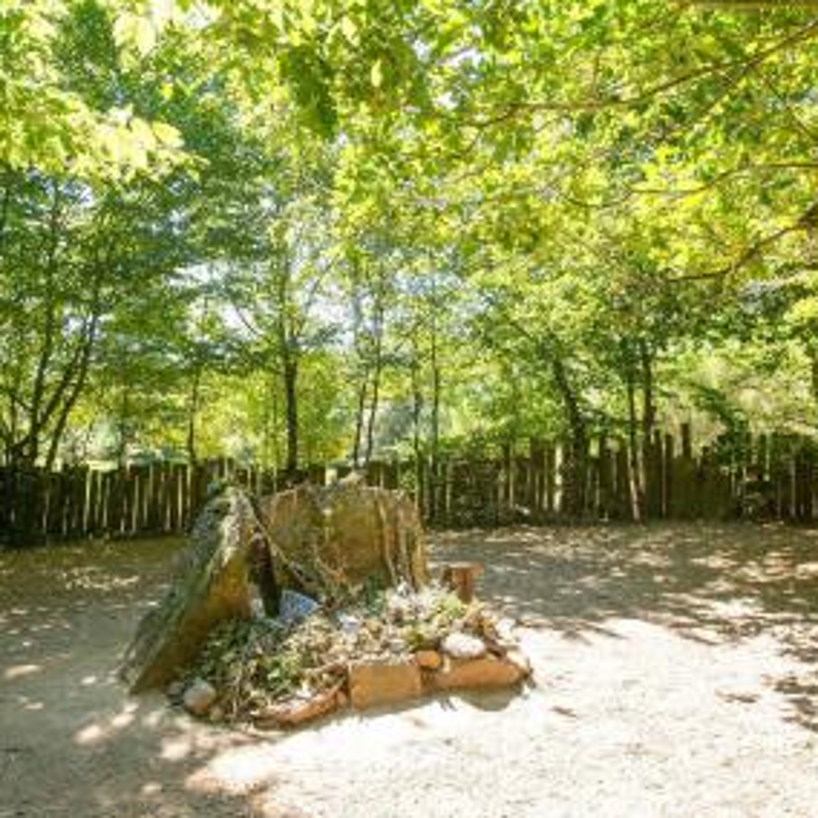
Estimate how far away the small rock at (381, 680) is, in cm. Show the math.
Edges: (347, 688), (423, 679)
Real span ≈ 39.4 cm
Span in pixels = √((423 - 347)² + (688 - 679)²) = 77 px
Focal length ≈ 910 px
Depth = focal length × real span / span in pixels = 910 × 39.4 / 77 = 465.6 cm
